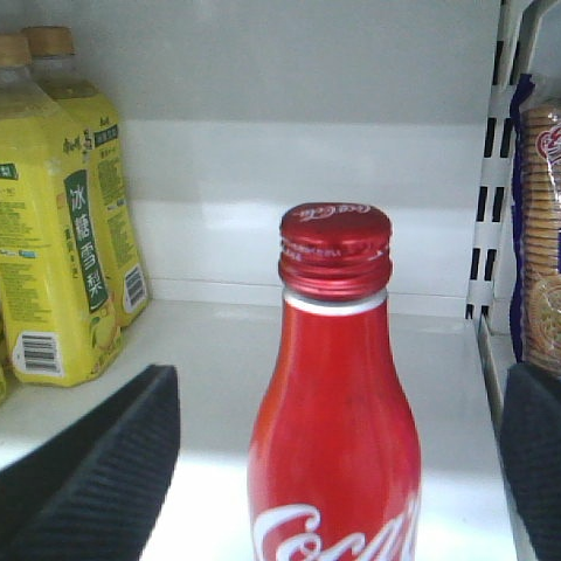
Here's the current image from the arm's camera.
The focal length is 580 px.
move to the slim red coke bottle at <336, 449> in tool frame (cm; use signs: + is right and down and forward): 0, 2, 2
